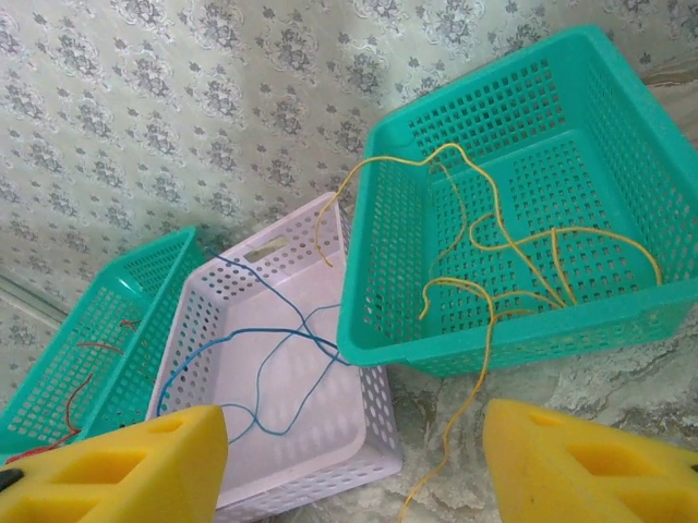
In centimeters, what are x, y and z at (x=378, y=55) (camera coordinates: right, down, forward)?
(3.3, -24.3, 49.7)

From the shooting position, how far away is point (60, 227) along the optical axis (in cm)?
71.6

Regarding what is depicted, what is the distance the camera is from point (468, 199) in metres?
0.509

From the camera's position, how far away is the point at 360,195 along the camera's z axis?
0.449 metres

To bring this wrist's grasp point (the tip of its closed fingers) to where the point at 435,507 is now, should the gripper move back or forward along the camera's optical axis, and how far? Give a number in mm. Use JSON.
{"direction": "forward", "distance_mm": 225}

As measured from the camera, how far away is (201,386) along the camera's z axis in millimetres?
526

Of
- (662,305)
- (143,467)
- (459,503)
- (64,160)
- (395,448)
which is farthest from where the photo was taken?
(64,160)

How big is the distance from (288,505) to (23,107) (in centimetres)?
60.0

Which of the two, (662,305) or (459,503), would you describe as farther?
(459,503)

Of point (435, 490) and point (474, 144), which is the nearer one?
point (435, 490)

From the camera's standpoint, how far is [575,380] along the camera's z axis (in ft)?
1.055

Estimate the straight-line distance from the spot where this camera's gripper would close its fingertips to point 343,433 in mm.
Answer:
332

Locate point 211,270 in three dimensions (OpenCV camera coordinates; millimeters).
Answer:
(-195, 12, 595)

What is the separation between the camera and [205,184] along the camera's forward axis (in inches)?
25.17

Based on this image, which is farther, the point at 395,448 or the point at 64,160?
the point at 64,160

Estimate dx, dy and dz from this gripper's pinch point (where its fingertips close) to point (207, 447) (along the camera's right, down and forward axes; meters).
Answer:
(-0.030, 0.002, -0.009)

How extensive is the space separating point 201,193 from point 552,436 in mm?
650

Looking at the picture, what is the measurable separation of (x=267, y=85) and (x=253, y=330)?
317mm

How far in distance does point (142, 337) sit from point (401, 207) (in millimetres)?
355

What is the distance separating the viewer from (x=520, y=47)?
48.2 centimetres

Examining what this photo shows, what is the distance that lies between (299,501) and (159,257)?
492mm

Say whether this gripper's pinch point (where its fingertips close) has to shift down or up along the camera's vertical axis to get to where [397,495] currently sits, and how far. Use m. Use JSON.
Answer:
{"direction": "down", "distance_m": 0.151}

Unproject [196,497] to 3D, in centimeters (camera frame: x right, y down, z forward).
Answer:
(-2.9, 4.4, 7.9)

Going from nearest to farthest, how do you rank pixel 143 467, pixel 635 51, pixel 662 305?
pixel 143 467
pixel 662 305
pixel 635 51

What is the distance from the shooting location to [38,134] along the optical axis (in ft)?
1.936

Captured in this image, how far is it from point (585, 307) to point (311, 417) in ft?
0.949

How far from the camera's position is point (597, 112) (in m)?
0.417
